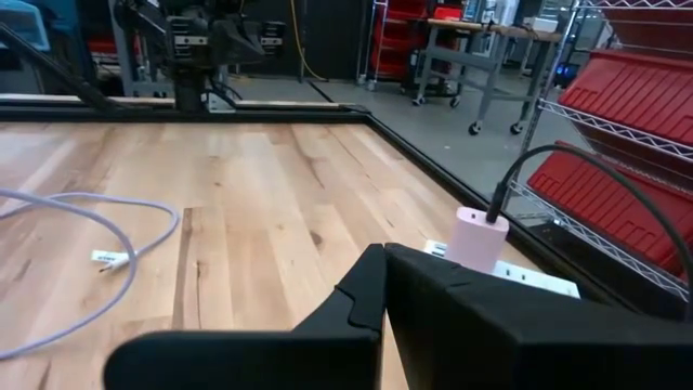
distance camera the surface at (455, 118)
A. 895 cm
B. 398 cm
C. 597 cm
B. 398 cm
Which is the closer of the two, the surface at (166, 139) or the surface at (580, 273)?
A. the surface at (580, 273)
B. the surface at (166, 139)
A. the surface at (580, 273)
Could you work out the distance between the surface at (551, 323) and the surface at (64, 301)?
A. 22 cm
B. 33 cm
B. 33 cm
